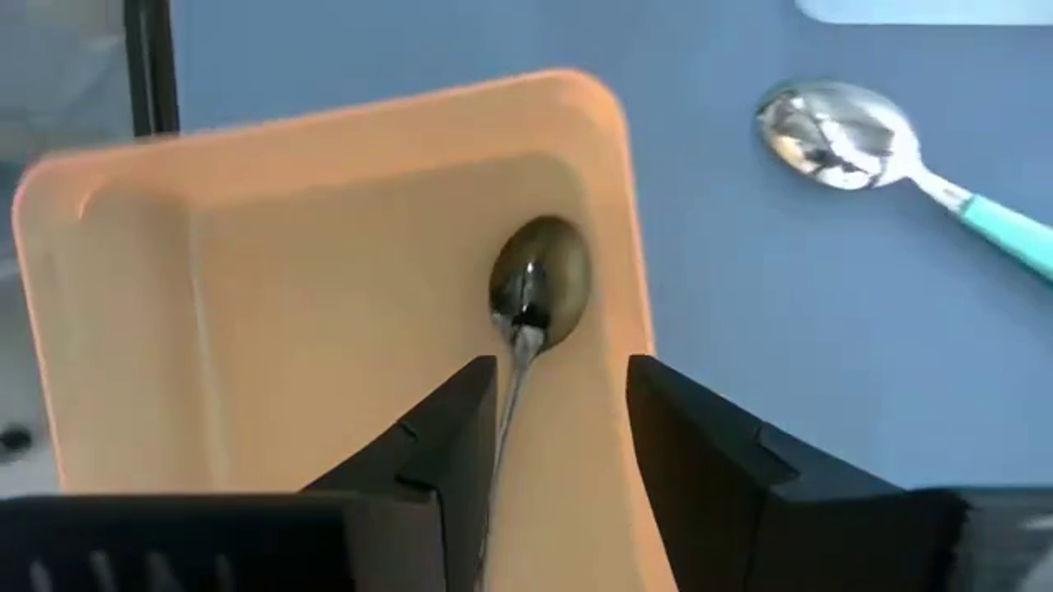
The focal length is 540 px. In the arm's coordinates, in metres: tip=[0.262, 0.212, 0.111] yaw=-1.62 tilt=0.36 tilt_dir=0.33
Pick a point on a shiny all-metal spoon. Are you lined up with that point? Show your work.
Shiny all-metal spoon: at (537, 293)
Going straight down, the gripper lands at: (586, 337)
Offset right in the picture ≈ -0.018 m
Offset up in the picture ≈ 0.017 m
Picture right, in the arm's axes = (cos(yaw), sin(yaw)) = (cos(-1.62), sin(-1.62)) = (-0.049, -0.999)
Picture up, in the arm's axes = (-sin(yaw), cos(yaw)) = (0.999, -0.049)
Move = offset right × picture right + offset up × picture up = -0.018 × (-0.049, -0.999) + 0.017 × (0.999, -0.049) = (0.018, 0.017) m
New position = tip + move = (0.262, 0.212) + (0.018, 0.017) = (0.280, 0.229) m
Distance to move = √(0.018² + 0.017²) = 0.025 m
Lined up (within 0.02 m)? 0.025 ≥ 0.02, so no
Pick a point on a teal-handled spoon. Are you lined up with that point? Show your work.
Teal-handled spoon: at (887, 157)
Going straight down, the gripper lands at: (586, 337)
Offset right in the picture ≈ 0.115 m
Offset up in the picture ≈ 0.070 m
Picture right, in the arm's axes = (cos(yaw), sin(yaw)) = (cos(-1.62), sin(-1.62)) = (-0.049, -0.999)
Picture up, in the arm's axes = (-sin(yaw), cos(yaw)) = (0.999, -0.049)
Move = offset right × picture right + offset up × picture up = 0.115 × (-0.049, -0.999) + 0.070 × (0.999, -0.049) = (0.064, -0.118) m
New position = tip + move = (0.262, 0.212) + (0.064, -0.118) = (0.326, 0.094) m
Distance to move = √(0.064² + (-0.118)²) = 0.134 m
Lined up (within 0.02 m)? 0.134 ≥ 0.02, so no
